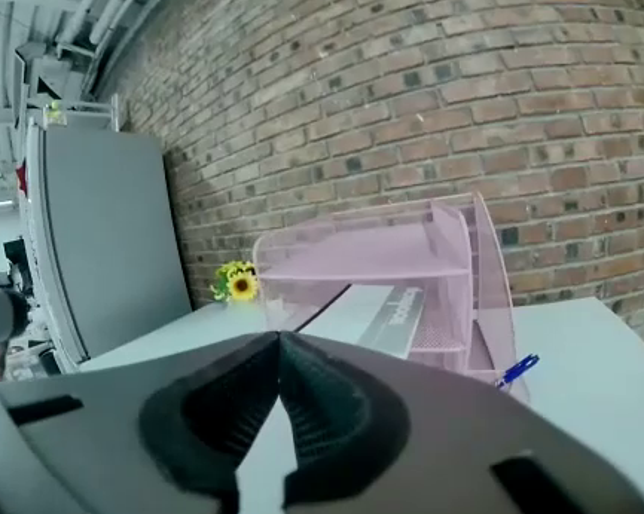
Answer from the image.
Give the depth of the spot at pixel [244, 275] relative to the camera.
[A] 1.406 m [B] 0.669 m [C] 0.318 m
[B] 0.669 m
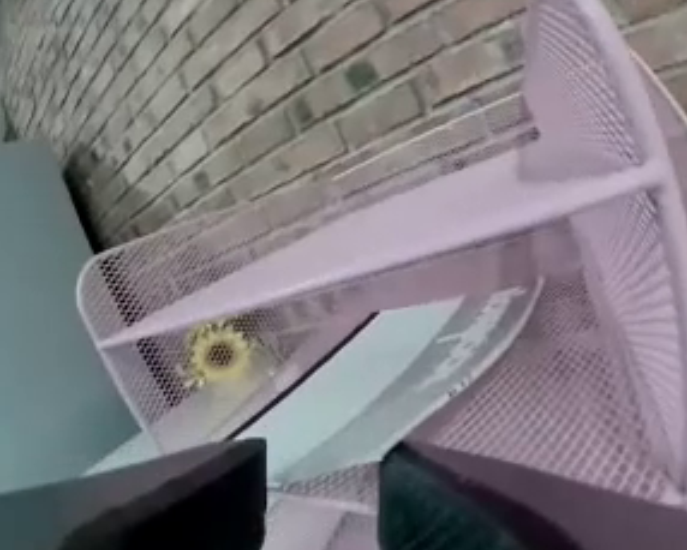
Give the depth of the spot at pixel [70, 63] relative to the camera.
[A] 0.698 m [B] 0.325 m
[A] 0.698 m
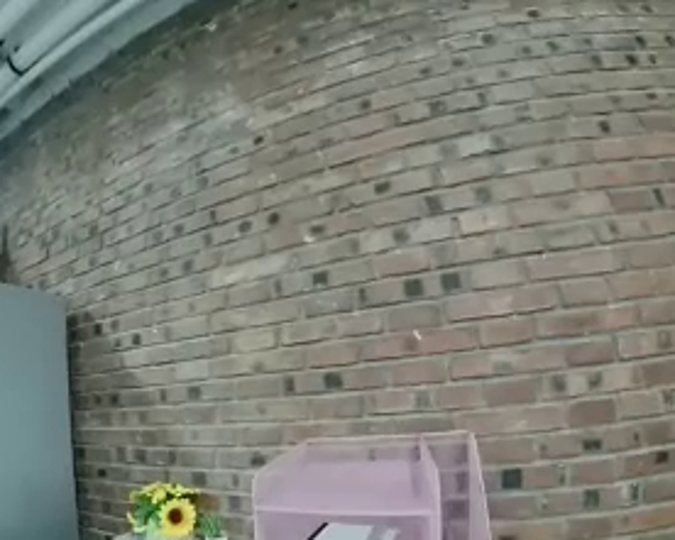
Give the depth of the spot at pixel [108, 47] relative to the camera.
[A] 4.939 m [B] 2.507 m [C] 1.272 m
[C] 1.272 m
